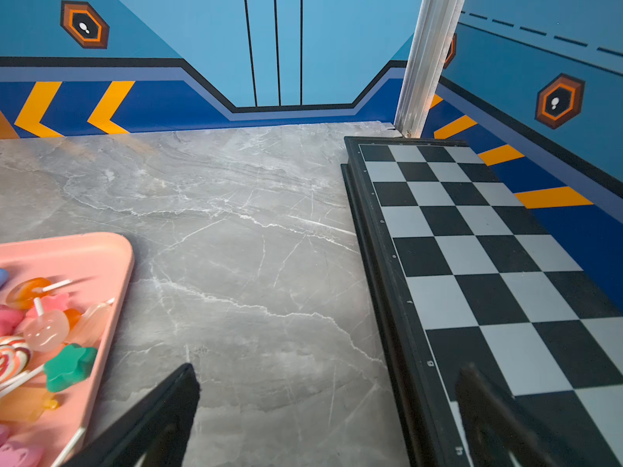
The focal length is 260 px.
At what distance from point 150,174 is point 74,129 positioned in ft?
0.61

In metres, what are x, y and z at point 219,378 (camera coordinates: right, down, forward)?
(-0.057, 0.085, 0.170)

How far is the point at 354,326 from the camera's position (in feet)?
0.64

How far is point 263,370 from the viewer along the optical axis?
174 millimetres

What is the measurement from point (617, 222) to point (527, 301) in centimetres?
14.0

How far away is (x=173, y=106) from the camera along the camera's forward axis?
397 mm

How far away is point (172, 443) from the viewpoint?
0.283 feet

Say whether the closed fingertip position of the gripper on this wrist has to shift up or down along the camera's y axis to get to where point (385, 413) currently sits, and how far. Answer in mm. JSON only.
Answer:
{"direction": "down", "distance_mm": 53}

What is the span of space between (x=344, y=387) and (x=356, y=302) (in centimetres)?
5.9

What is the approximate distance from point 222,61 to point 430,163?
0.31 m

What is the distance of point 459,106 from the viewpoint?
1.207 feet

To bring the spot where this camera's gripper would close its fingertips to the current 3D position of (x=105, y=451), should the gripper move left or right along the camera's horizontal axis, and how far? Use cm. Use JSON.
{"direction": "left", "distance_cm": 5.4}

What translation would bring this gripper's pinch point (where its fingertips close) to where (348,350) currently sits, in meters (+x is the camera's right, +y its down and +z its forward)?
(0.020, 0.027, 0.087)

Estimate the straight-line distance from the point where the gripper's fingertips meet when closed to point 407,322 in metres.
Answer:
0.08

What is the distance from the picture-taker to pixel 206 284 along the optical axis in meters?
0.22

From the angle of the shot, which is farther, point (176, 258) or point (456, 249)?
point (176, 258)

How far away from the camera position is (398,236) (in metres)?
0.20

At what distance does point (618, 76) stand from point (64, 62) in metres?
0.58

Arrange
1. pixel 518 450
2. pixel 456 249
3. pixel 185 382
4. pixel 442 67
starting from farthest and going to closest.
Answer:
pixel 442 67
pixel 456 249
pixel 185 382
pixel 518 450

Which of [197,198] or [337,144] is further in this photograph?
[337,144]

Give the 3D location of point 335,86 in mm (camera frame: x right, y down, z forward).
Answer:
(41, -225, 424)

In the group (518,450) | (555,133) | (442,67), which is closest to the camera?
(518,450)

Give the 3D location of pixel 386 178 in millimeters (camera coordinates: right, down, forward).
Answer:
(76, -52, 260)

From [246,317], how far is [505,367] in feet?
0.55

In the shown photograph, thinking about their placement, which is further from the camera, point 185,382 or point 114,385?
point 114,385

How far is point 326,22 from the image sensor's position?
0.36 m

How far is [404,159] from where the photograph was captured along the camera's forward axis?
287mm
